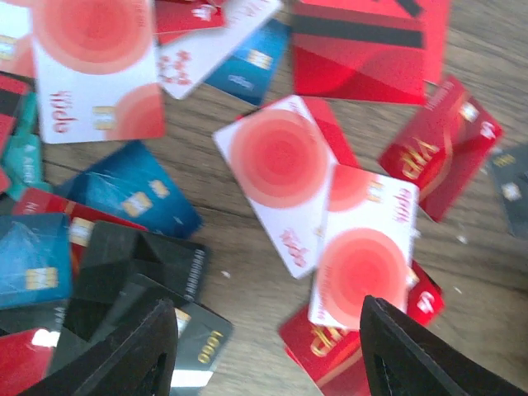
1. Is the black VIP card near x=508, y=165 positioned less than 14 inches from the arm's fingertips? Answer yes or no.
yes
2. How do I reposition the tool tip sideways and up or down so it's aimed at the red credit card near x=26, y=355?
3.8 inches to the left, 1.5 inches down
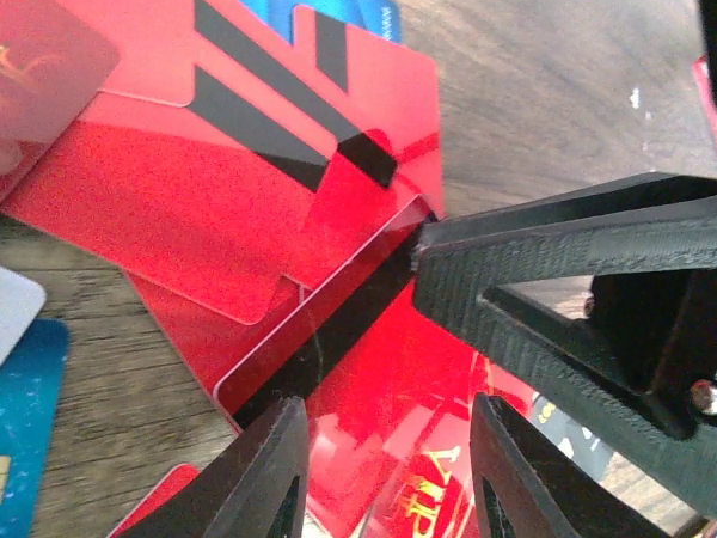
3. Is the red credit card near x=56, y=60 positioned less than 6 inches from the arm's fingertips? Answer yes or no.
yes
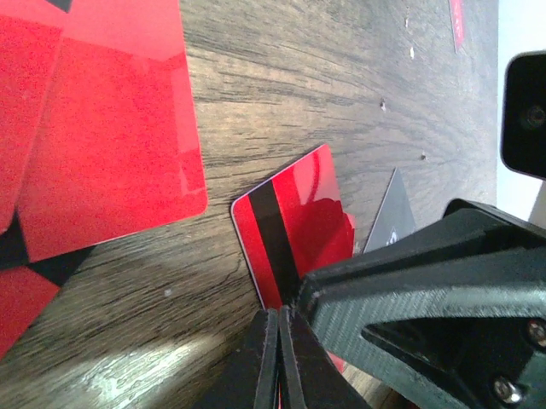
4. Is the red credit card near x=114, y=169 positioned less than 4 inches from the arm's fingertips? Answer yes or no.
yes
